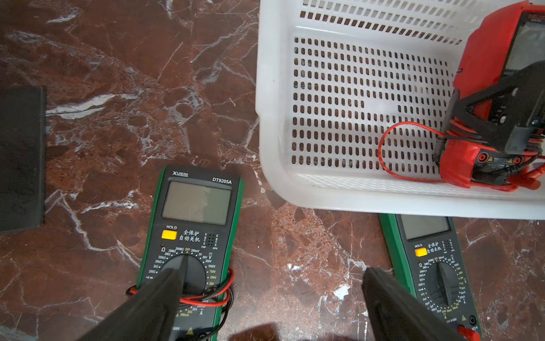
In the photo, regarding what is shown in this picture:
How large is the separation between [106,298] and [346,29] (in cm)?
42.1

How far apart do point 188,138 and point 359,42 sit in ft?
0.88

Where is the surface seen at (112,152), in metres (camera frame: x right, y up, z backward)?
(-0.180, 0.019, -0.217)

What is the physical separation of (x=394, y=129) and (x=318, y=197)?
203 mm

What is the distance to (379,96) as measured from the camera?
27.3cm

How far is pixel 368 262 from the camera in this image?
0.24 meters

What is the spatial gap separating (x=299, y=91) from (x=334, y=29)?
10.3 cm

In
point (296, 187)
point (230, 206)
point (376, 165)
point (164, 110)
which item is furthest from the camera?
point (376, 165)

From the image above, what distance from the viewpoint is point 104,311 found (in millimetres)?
194

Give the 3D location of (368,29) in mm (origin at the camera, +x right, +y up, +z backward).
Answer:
(137, 185, -268)

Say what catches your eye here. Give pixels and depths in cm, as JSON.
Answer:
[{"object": "basket", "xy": [274, 117], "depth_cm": 13.8}]

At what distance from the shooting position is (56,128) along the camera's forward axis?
21.2 cm

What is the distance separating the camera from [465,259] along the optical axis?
0.26 meters

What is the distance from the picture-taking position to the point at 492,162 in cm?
19.7

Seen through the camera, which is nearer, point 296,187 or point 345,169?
point 296,187

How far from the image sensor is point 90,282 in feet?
0.64

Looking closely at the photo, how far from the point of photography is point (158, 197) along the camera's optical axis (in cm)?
19.2

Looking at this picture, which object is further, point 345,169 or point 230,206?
point 345,169
